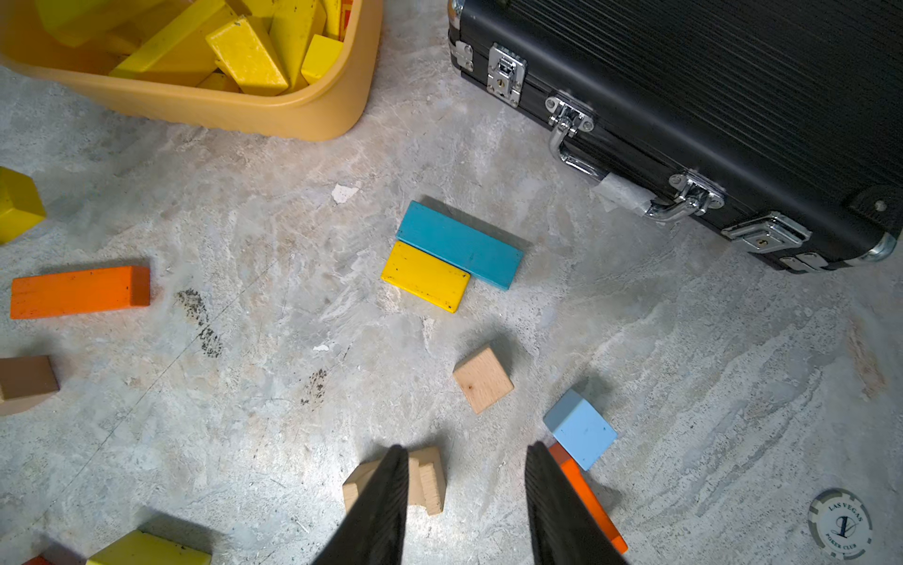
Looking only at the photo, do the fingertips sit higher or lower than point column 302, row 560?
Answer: higher
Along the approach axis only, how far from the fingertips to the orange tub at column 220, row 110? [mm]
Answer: 172
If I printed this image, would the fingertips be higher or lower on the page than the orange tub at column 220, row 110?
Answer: lower
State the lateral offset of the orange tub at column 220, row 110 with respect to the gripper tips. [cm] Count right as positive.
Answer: -16.0
